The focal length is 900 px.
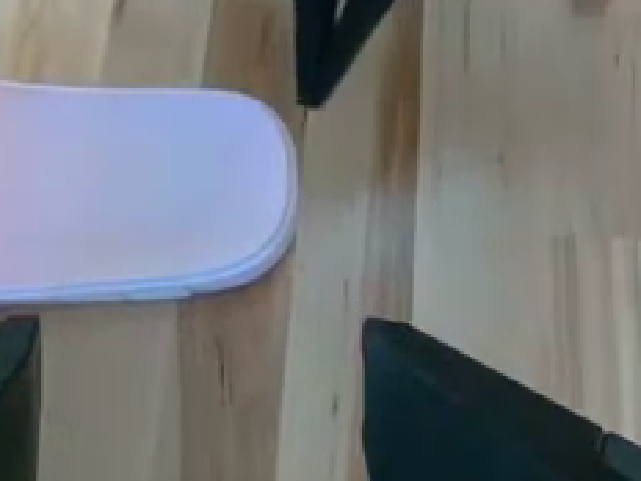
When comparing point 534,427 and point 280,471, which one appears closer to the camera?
point 534,427

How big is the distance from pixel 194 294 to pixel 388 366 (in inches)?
10.43

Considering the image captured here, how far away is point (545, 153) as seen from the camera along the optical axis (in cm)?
37.8

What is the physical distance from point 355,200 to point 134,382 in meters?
0.114

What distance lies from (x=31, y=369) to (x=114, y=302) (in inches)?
10.71

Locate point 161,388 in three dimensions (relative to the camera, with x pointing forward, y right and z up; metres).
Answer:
(0.345, -0.062, -0.057)

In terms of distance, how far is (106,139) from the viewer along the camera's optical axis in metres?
0.376

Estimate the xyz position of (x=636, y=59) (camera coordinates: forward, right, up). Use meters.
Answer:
(0.392, 0.125, 0.074)

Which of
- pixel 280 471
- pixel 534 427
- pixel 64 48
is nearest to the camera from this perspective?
pixel 534 427

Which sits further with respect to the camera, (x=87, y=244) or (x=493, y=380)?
(x=87, y=244)

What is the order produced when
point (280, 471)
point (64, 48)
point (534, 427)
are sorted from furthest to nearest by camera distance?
point (64, 48), point (280, 471), point (534, 427)

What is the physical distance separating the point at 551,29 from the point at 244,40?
0.127m

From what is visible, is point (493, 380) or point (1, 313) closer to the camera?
point (493, 380)

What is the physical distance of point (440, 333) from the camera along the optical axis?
0.355m

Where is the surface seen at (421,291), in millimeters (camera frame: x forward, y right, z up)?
(360, 36, -19)

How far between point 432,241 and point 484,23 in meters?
0.100

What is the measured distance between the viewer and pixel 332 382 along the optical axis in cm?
34.8

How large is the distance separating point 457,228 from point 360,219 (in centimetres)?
3.7

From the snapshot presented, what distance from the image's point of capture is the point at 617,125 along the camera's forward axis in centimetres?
38.3

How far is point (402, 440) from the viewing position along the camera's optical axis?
0.315 feet

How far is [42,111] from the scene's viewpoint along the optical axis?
14.95 inches

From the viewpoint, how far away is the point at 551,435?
0.265 ft

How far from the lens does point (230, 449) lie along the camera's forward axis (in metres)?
0.339
